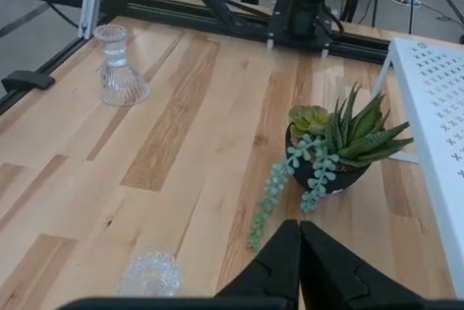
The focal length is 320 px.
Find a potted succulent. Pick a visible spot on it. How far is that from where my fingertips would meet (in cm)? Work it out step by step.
Where the fingertips would meet: at (300, 234), depth ≈ 10.9 cm
Potted succulent: at (337, 141), depth ≈ 32.2 cm
Ahead = object depth − fingertip depth = 32.2 − 10.9 = 21.3 cm
Right of the fingertips ≈ 5.8 cm
Down from the fingertips ≈ -5.7 cm
Straight-line distance = √(ahead² + right² + down²) = √(21.3² + 5.8² + (-5.7)²) = 22.8 cm
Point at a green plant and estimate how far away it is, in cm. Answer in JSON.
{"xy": [359, 139], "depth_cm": 31.4}
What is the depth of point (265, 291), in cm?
6.1
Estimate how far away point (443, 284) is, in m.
0.325
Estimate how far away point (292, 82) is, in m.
0.540
